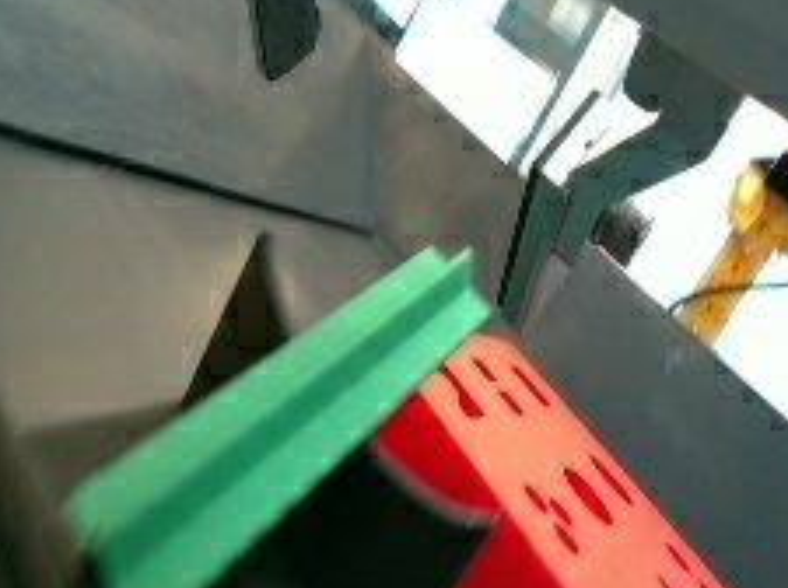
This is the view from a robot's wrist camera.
(1) Which direction, left or right, would a camera pan that heads toward the green bar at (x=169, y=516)?
Solution: Left
(2) If a printed copy of the photo were rotated by 180 degrees once, where would the green bar be, left or right?
Solution: Right
